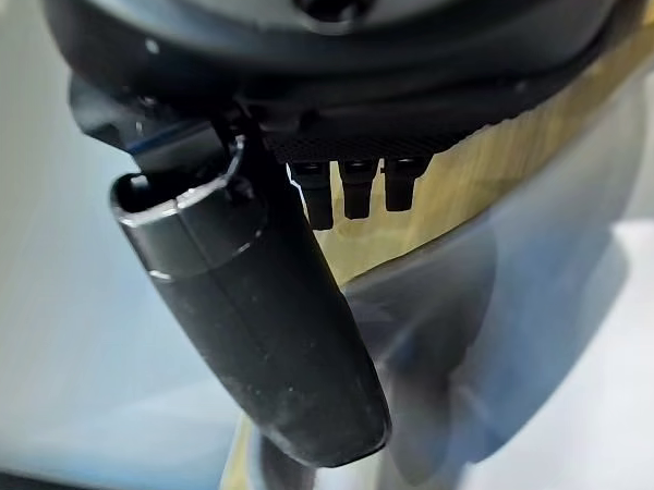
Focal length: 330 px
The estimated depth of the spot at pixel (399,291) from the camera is 148 mm.
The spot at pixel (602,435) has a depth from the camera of 92 mm.
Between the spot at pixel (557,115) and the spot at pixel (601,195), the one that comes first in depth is the spot at pixel (601,195).
